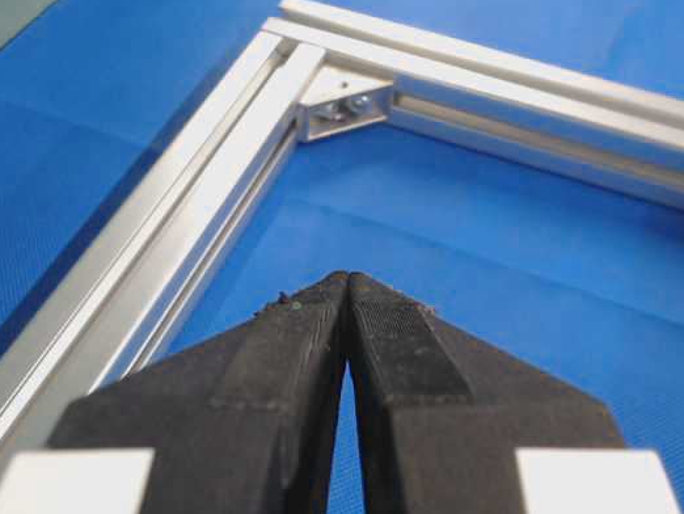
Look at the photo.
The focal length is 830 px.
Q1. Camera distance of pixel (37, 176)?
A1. 31.3 centimetres

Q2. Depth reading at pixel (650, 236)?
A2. 31.4 centimetres

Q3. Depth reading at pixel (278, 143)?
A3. 32.4 centimetres

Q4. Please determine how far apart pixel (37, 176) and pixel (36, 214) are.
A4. 2.0 centimetres

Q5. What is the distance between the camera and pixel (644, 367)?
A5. 27.3 centimetres

